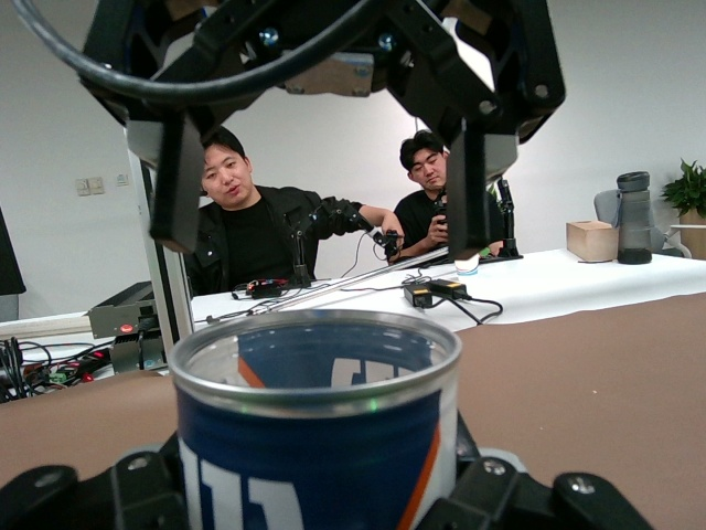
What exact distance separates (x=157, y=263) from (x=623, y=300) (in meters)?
0.828

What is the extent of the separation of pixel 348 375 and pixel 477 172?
0.288 feet

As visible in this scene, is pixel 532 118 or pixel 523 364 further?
pixel 523 364

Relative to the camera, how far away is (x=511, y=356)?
606 millimetres

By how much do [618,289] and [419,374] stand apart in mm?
963

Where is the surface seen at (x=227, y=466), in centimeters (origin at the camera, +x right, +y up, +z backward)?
(-2.8, -4.3, -9.3)

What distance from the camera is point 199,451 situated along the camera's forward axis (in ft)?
0.322

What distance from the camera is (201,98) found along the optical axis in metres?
0.132

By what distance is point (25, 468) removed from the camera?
450 mm

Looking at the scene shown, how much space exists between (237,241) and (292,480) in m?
1.419

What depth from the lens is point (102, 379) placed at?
653mm

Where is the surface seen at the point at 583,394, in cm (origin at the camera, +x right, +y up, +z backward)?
(25.6, -14.1, -47.9)

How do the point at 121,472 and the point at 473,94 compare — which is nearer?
the point at 121,472

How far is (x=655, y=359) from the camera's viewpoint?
1.794 ft

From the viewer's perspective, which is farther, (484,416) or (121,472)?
(484,416)

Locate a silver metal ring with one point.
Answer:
[314,366]

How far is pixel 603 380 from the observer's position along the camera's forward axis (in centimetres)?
50.9

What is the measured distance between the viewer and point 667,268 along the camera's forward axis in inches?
40.16
